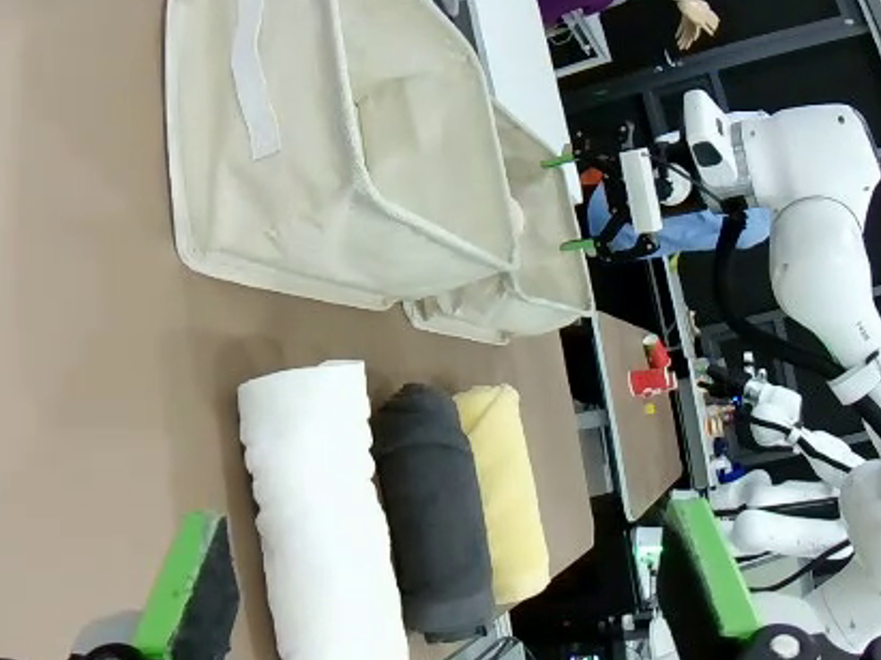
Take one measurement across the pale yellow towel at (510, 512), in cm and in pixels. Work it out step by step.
Physical span ~ 21.0 cm
Edges: (485, 386), (527, 596)
Span in pixels = sqrt((527 - 485)**2 + (596 - 386)**2) = 214 px
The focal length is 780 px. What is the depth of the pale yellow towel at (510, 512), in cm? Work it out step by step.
Depth = focal length * physical span / span in pixels = 780 * 21.0 / 214 = 76.5 cm
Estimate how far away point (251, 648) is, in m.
0.44
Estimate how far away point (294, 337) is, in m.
0.57
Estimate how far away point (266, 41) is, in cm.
45.6
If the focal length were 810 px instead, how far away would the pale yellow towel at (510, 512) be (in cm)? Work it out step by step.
Depth = focal length * physical span / span in pixels = 810 * 21.0 / 214 = 79.5 cm
